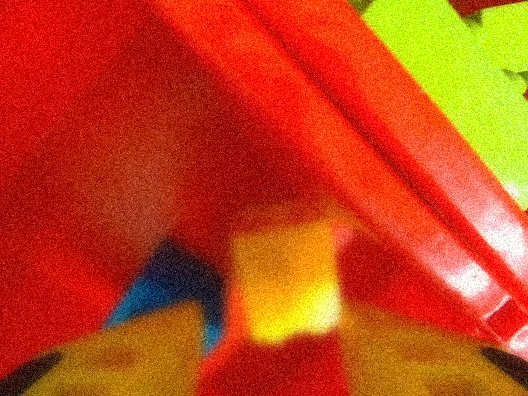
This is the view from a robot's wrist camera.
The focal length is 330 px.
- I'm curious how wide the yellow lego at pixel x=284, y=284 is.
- 0.033 meters
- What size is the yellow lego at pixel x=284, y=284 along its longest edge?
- 0.047 meters
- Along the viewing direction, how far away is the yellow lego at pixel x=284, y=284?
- 0.109 meters
